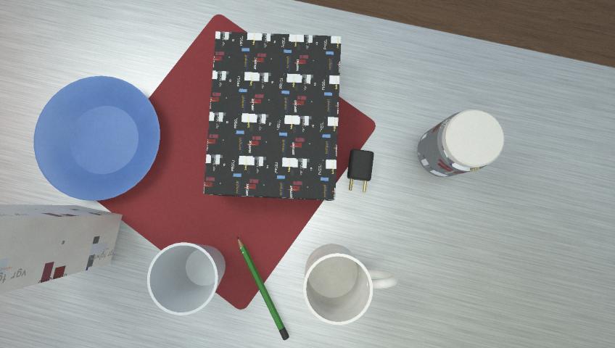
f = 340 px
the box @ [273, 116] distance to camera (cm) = 42
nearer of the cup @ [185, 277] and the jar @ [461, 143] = jar
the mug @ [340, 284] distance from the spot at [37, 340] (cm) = 41
